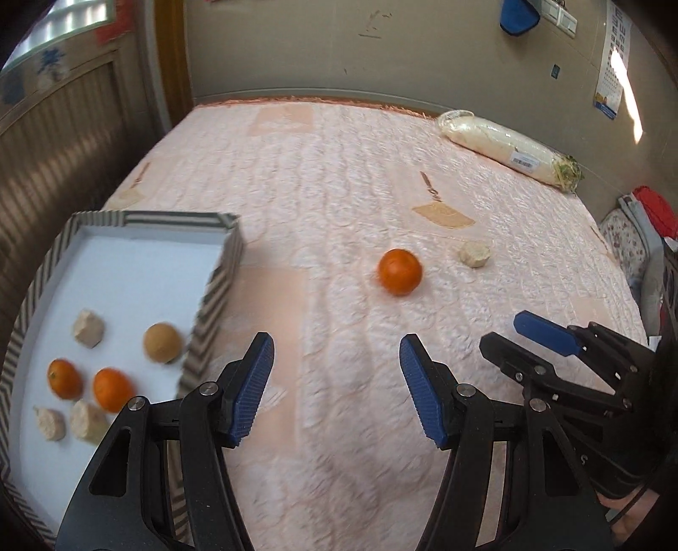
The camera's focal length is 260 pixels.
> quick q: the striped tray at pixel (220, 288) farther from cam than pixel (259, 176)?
No
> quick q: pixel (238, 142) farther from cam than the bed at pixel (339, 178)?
Yes
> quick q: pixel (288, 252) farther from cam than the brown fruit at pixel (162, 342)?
Yes
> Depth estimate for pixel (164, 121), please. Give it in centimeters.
Approximately 46.4 cm.
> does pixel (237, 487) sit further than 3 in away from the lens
Yes
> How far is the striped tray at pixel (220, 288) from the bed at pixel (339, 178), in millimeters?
About 183 mm apart.
